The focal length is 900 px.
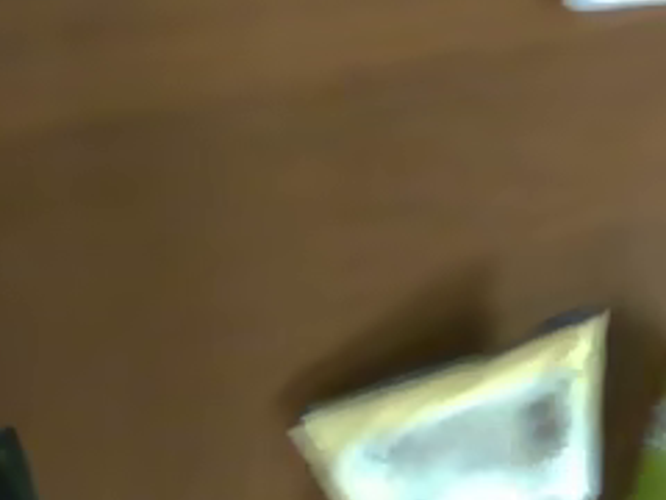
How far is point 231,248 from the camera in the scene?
0.441 metres

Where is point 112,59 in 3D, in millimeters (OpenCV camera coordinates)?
(-106, -94, 457)

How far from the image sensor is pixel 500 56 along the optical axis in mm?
449

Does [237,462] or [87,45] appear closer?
[237,462]

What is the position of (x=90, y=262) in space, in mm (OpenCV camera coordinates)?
(-109, 4, 443)

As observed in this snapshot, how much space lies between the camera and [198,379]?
0.433 meters

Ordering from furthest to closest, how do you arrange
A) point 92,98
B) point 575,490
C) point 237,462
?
1. point 92,98
2. point 237,462
3. point 575,490

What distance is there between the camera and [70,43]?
18.09 inches

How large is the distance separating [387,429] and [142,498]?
0.116 m

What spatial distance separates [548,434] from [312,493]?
11.9 cm

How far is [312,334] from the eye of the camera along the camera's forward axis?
17.06 inches

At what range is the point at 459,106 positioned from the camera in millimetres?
446

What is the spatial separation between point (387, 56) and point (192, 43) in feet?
0.316

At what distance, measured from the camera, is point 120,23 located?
0.460m

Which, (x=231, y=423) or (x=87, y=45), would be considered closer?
(x=231, y=423)

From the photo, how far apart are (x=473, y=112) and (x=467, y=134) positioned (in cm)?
1.2

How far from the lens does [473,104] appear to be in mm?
446

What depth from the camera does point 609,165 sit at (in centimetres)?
43.8

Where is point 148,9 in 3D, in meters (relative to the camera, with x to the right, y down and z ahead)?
(-0.091, -0.120, 0.460)

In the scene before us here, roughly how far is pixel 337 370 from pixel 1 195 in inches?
6.94

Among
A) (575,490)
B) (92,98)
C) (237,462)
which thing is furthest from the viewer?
(92,98)

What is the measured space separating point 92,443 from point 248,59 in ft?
0.624

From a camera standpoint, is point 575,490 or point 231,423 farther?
point 231,423
